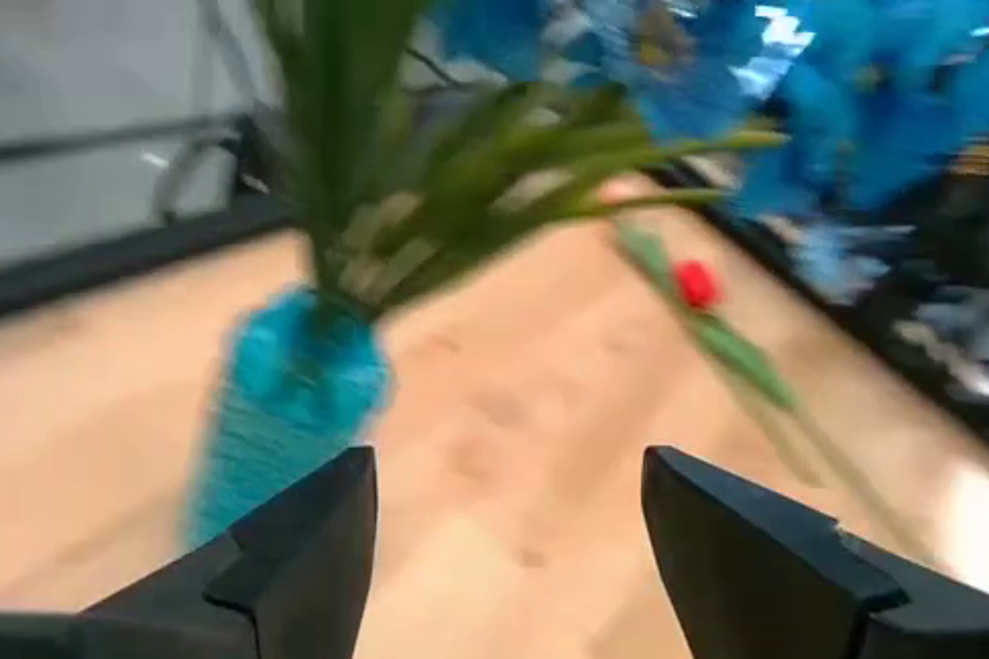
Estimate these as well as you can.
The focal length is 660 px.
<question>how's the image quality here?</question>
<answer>Blurry, looks like motion blur</answer>
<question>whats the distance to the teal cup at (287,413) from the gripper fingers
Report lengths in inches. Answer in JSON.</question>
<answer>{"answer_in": 4.3}</answer>
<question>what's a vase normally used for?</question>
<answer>It's used to hold cut or artificial flowers upright for display.</answer>
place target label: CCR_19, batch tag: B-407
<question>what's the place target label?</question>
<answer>CCR_19</answer>
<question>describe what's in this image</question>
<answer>Two dark gripper fingers over a light wooden table, with a teal vase holding green stems and blue flowers, and a red flower on a green stem lying on the table to the right.</answer>
